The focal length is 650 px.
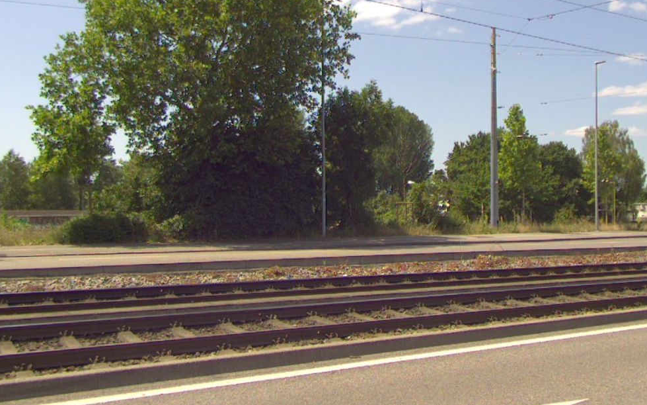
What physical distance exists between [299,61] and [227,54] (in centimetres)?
310

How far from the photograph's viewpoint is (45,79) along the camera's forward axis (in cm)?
2494

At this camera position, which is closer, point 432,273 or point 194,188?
point 432,273

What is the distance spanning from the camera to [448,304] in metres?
10.3

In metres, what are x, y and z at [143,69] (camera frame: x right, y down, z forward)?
(-8.00, -5.62, 28.34)

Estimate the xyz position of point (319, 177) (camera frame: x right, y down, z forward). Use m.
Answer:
(-0.22, -1.18, 31.57)

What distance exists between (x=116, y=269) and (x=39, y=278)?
1415mm

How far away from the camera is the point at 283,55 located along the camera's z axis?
27017 millimetres

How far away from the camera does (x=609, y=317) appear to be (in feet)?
27.2

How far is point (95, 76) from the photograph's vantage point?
82.2 feet

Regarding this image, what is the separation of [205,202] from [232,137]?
9.69 ft

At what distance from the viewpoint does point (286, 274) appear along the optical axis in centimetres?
1283

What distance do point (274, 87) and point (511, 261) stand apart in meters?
13.3

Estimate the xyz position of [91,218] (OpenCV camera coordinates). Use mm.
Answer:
(-9057, 568, 25025)

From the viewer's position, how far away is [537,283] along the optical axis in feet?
39.5

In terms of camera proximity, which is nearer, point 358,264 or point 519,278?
point 519,278

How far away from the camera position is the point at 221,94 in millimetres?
29390

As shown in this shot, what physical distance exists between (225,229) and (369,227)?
8.28 meters

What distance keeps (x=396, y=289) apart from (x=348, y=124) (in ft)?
73.2

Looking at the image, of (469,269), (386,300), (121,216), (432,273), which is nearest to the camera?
(386,300)

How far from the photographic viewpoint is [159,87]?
2673cm

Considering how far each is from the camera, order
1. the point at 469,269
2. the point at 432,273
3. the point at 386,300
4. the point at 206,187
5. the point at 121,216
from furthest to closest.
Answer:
the point at 206,187 → the point at 121,216 → the point at 469,269 → the point at 432,273 → the point at 386,300

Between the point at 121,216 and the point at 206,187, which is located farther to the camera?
the point at 206,187
